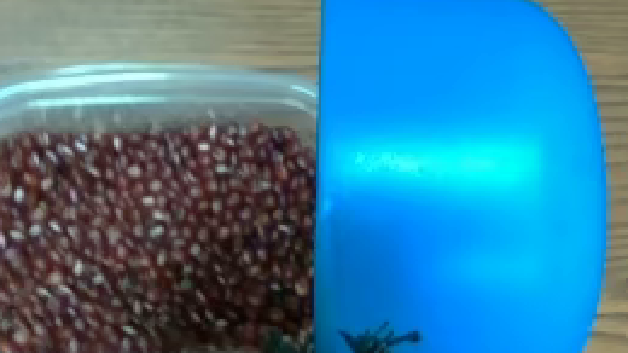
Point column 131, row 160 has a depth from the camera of 12.0 inches.
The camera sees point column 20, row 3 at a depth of 13.5 inches.
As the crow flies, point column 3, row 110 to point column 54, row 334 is 3.2 inches.
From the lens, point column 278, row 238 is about 12.5 inches away.
